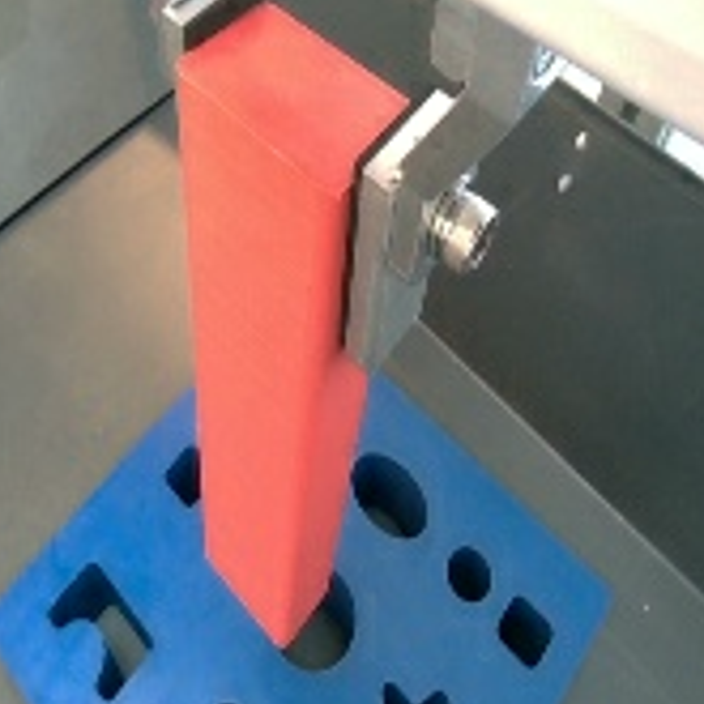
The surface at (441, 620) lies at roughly 33.5 cm from the camera.
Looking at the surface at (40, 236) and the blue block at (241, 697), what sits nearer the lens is the blue block at (241, 697).
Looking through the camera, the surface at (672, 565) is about 41.6 cm away.
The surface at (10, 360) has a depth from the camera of 43.7 cm.
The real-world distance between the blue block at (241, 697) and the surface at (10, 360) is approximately 25.5 cm.
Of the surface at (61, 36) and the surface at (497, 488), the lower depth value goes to the surface at (497, 488).
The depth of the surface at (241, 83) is 12.0 cm.
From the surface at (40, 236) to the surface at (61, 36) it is 12.7 cm.
